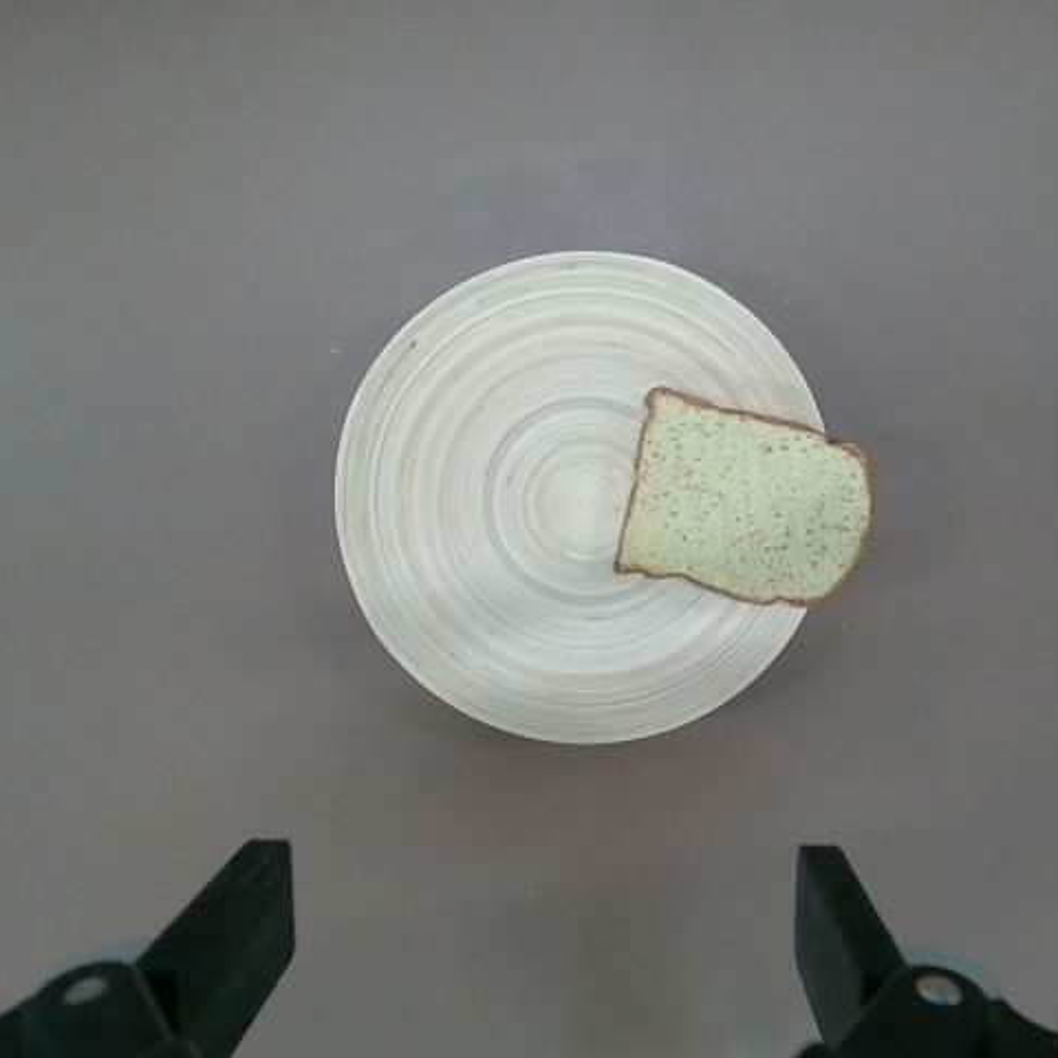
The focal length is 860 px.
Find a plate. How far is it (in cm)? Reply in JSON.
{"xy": [490, 439], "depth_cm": 53.2}
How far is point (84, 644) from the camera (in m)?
0.56
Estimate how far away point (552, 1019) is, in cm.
61.9
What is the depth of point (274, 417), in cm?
53.5
